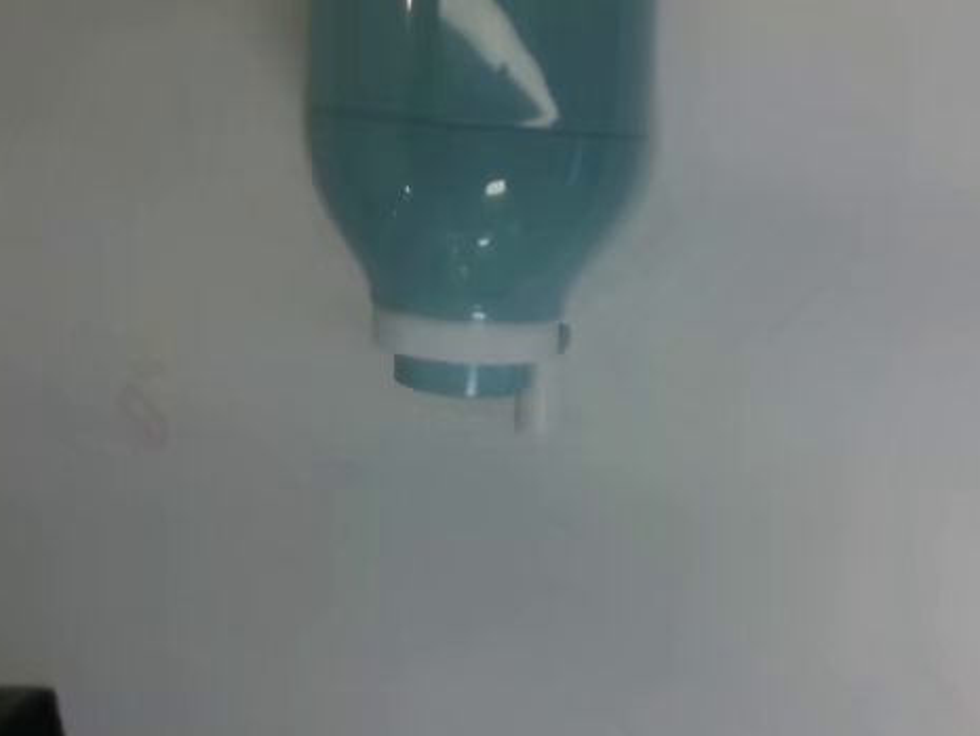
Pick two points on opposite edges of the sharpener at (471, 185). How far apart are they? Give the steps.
Physical size ≈ 5.7 cm
Edge pixels: (314, 181), (634, 191)
Size in the image = sqrt((634 - 314)^2 + (191 - 181)^2) = 320 px
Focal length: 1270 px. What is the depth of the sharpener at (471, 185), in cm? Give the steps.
Depth = focal length * physical size / size in the image = 1270 * 5.7 / 320 = 22.6 cm
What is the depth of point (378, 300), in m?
0.23
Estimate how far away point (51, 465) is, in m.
0.32
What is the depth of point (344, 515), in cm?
31.8
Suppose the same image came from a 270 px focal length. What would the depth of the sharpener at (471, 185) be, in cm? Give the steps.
Depth = focal length * physical size / size in the image = 270 * 5.7 / 320 = 4.8 cm
